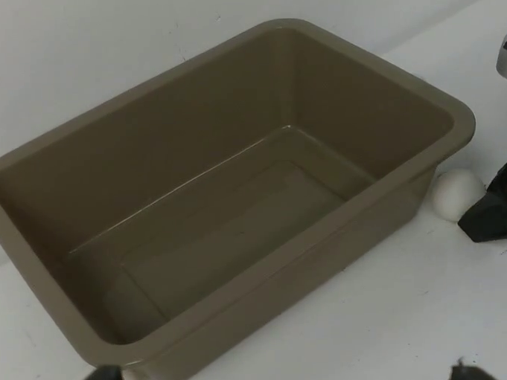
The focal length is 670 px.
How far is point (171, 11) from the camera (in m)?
0.526
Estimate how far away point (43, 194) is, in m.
0.503
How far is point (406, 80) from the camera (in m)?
0.511
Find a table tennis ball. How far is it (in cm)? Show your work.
Position in the image: (458, 187)
Edges: (435, 211), (473, 173)
Size in the image = sqrt((473 - 435)**2 + (211 - 173)**2) = 54 px
Actual size ~ 4.1 cm
Depth = focal length * actual size / size in the image = 670 * 4.1 / 54 = 50.9 cm
